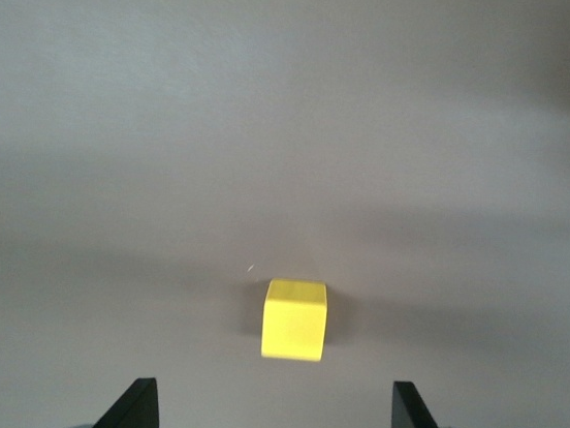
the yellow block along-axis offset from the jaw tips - 14.8 cm.
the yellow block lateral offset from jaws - 0.6 cm to the right.
